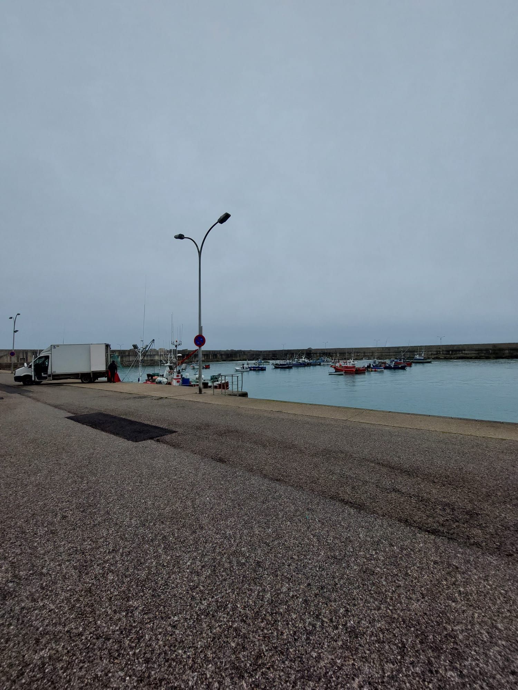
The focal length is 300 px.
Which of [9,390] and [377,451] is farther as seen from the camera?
[9,390]

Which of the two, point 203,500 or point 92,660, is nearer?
point 92,660

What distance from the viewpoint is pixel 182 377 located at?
124ft

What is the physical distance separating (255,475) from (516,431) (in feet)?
20.4

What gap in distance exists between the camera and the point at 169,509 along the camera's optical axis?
129 inches

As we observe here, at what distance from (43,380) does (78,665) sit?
24.0m

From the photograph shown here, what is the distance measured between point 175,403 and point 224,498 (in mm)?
8292

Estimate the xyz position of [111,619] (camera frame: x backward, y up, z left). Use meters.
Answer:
(-1.85, -1.69, 0.91)

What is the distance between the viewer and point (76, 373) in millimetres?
21266

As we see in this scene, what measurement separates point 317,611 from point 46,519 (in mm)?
2836

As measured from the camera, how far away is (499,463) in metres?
4.68

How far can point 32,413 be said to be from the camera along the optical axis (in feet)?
30.8

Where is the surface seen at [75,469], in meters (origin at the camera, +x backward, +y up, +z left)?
(-4.55, -1.88, 2.78)

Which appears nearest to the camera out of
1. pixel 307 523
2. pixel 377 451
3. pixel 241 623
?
pixel 241 623

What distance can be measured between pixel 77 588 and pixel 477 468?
5099 mm

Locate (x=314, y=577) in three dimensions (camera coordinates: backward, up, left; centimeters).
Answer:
(-222, -172, -41)

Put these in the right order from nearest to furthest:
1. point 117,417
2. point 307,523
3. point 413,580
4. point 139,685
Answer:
1. point 139,685
2. point 413,580
3. point 307,523
4. point 117,417

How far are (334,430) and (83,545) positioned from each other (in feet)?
17.5

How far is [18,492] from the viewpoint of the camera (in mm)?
3752

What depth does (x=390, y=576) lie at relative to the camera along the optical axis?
224 centimetres

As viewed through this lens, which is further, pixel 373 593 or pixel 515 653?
pixel 373 593

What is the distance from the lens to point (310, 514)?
10.4ft

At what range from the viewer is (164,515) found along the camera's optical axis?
316 cm
